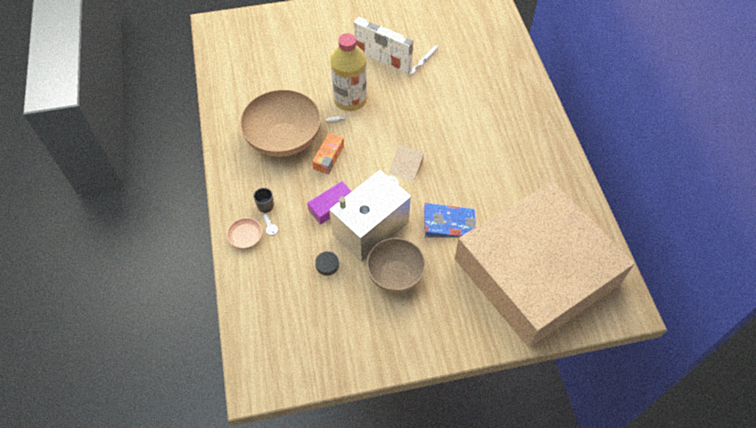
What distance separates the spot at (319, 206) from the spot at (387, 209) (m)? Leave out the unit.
0.128
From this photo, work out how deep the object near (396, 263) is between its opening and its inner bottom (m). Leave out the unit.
0.033
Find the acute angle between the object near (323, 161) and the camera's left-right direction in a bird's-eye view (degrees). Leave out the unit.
68
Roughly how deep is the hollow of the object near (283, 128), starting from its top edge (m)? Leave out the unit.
0.045
